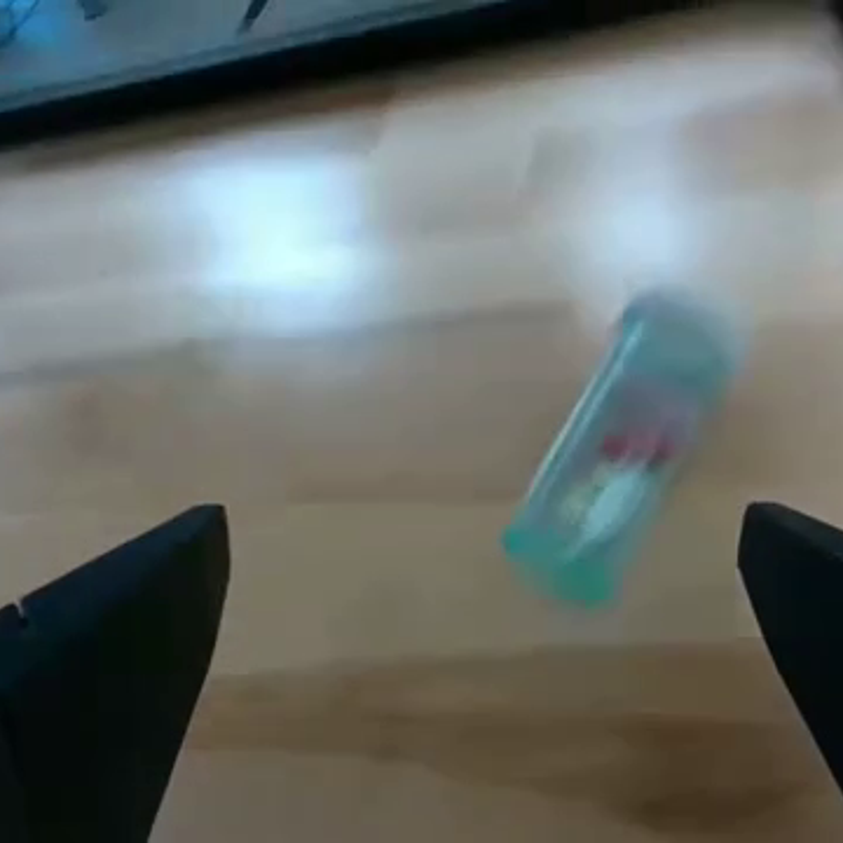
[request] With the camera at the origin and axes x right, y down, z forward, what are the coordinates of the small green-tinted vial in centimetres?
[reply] (3.8, 1.4, 15.5)
